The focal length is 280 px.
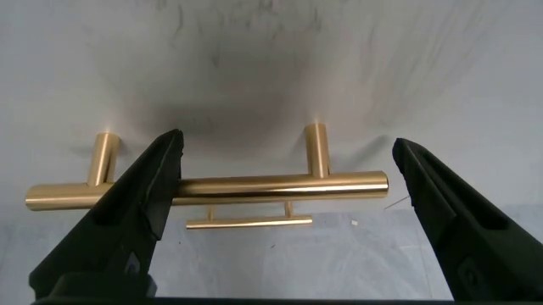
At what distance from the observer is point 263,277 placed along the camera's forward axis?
1.627 ft

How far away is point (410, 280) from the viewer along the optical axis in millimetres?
491

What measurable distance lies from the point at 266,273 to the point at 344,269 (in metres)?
0.141

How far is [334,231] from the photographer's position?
1.721 feet

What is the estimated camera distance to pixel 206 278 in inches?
19.53

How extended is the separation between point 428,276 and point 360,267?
0.402 ft

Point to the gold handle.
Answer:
(254, 186)

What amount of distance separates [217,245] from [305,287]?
177 mm

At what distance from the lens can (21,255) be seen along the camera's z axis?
0.521 m

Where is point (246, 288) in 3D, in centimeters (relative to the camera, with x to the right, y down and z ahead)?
(-4.2, 24.1, 48.9)

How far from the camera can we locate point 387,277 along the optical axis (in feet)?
1.619

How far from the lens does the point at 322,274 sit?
496mm

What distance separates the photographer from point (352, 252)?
0.511 metres

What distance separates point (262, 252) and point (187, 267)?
0.460 feet

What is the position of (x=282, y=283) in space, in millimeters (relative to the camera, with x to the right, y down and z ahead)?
(21, 233, 492)
